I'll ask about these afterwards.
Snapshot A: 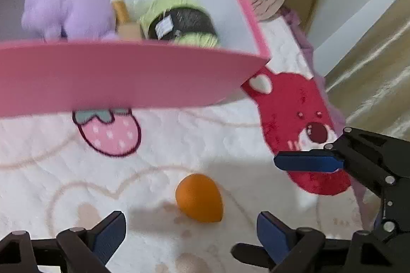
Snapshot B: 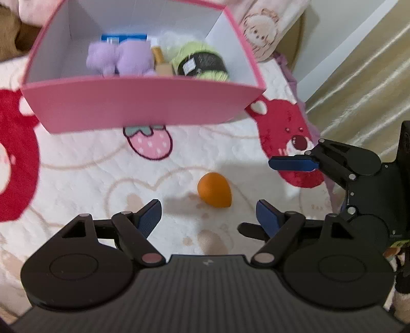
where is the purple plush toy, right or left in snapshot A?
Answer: left
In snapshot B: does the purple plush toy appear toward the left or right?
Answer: left
